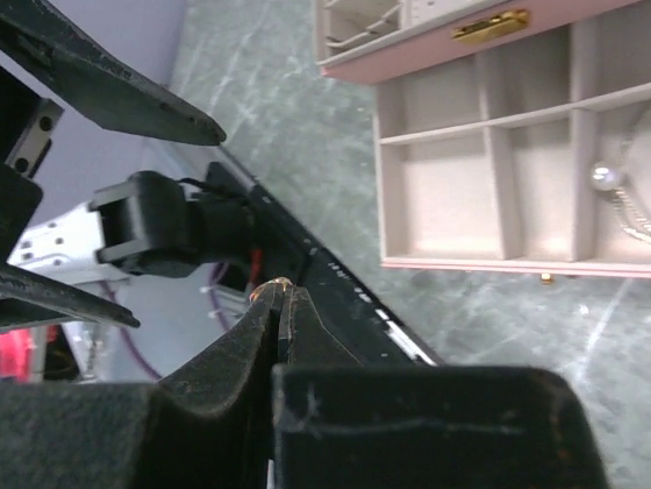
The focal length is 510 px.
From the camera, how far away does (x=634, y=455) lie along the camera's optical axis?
0.27m

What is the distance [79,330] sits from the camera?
101.4 centimetres

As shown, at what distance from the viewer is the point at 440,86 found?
0.34 metres

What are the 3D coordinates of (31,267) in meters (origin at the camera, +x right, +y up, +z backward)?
(-0.248, -0.019, -0.415)

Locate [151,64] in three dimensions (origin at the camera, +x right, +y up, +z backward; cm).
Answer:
(-23.3, 24.1, -65.9)

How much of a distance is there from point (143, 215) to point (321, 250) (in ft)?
0.50

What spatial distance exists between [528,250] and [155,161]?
0.56m

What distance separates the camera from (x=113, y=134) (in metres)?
0.69

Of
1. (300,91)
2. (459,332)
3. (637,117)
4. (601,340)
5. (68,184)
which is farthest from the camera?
(68,184)

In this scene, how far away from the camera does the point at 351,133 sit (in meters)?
0.41

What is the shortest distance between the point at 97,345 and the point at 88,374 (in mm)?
87

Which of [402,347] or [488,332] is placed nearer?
[488,332]

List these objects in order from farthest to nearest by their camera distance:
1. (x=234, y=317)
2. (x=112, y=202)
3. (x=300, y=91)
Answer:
(x=234, y=317) → (x=300, y=91) → (x=112, y=202)

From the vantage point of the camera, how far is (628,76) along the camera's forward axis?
0.25m

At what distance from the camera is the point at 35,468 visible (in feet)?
0.10

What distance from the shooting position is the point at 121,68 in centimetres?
15.7

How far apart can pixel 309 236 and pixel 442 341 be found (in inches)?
6.22

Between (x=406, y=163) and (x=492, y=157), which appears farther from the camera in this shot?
(x=406, y=163)

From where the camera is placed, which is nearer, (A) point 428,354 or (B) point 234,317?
(A) point 428,354

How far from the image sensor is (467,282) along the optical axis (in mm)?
338

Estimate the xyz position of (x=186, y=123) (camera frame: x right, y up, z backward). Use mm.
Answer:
(-47, 40, -167)

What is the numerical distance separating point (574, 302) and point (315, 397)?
0.954ft

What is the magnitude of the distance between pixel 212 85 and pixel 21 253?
284 millimetres
